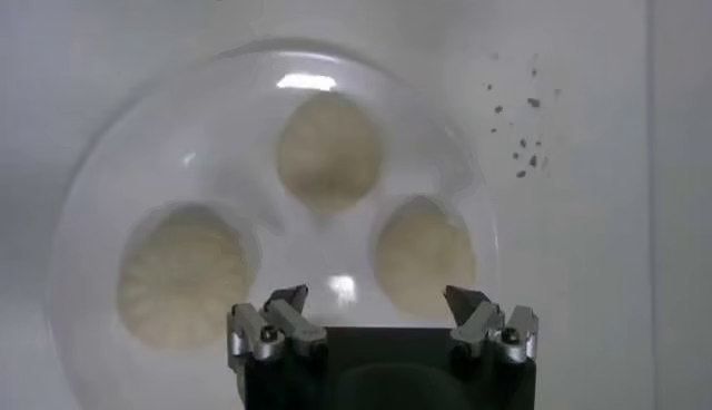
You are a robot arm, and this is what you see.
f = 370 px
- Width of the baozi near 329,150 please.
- Best guess: 84 mm.
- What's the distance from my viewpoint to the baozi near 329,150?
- Its depth is about 282 mm.
